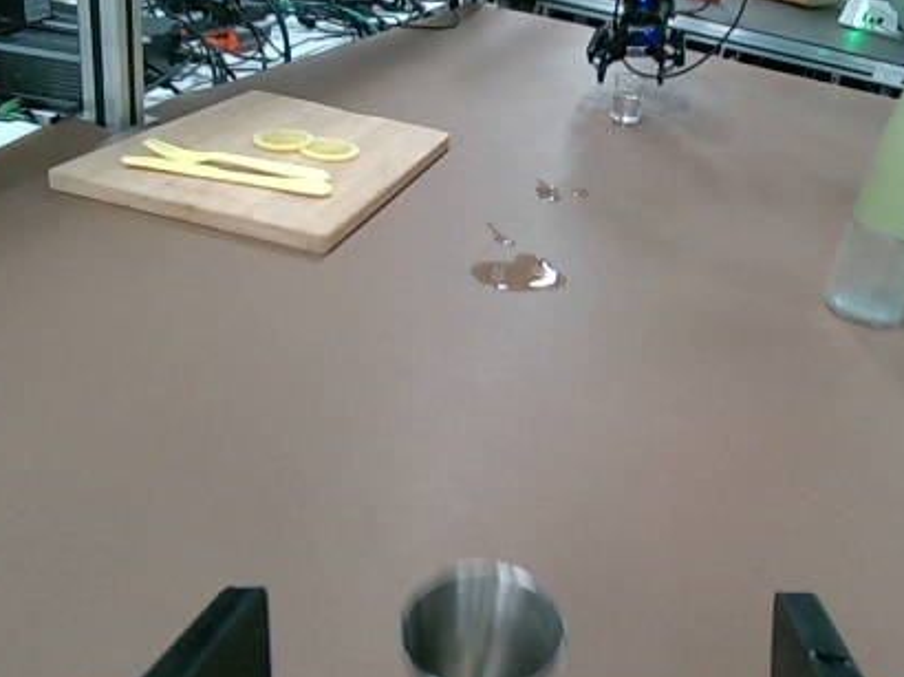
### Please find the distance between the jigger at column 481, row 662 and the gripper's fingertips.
around 10.8 cm

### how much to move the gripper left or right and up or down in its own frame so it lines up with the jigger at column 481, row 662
left 1.9 cm; down 6.0 cm

